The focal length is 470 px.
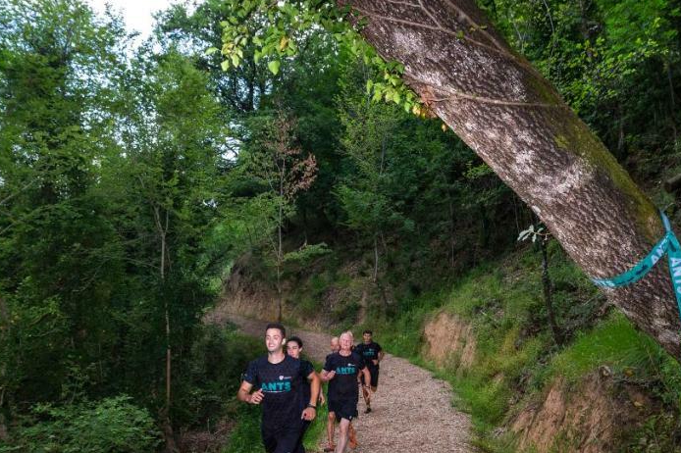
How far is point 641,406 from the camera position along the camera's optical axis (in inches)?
169

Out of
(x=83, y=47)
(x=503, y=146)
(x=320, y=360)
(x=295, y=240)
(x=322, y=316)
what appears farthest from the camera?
(x=295, y=240)

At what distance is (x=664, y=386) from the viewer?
4230mm

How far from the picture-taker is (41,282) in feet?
41.5

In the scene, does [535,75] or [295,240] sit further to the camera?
[295,240]

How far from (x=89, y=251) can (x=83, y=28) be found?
645 cm

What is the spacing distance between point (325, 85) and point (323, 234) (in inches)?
358

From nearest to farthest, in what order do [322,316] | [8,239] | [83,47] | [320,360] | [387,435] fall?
[387,435], [8,239], [83,47], [320,360], [322,316]

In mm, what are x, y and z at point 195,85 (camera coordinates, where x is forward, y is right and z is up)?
(15750, -4589, 4307)

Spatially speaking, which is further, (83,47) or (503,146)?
(83,47)

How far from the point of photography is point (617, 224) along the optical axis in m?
2.69

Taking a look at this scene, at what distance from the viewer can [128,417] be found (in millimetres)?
9339

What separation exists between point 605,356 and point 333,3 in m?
5.19

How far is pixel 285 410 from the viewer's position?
187 inches

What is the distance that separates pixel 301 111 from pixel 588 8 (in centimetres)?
1984

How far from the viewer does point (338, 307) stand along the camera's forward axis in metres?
25.6

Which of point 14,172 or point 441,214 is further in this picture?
point 441,214

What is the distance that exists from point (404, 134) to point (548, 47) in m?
13.8

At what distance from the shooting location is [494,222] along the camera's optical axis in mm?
18646

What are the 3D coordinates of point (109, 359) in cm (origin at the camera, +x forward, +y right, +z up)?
(1344, -681, -400)

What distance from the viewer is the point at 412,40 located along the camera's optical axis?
291cm

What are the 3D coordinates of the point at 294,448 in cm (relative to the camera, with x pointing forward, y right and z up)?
(467, -48, -238)

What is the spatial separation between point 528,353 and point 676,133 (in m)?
6.79
